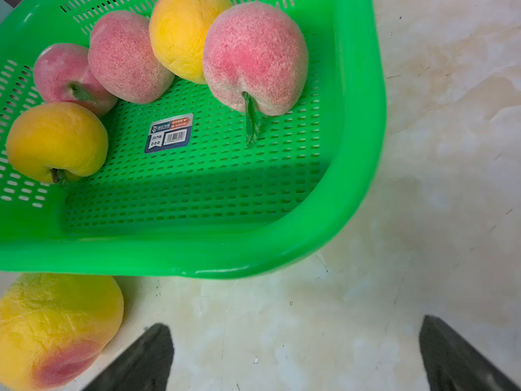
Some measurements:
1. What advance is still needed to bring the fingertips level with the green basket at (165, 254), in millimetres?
Something like 36mm.
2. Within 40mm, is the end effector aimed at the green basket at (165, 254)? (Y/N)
N.
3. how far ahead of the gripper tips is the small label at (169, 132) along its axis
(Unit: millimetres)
It's 209mm.
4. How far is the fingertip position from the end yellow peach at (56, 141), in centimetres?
Distance is 28.5cm.
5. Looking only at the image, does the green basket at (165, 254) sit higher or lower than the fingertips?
In the image, the green basket at (165, 254) appears higher than the fingertips.
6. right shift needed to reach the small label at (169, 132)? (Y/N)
N.
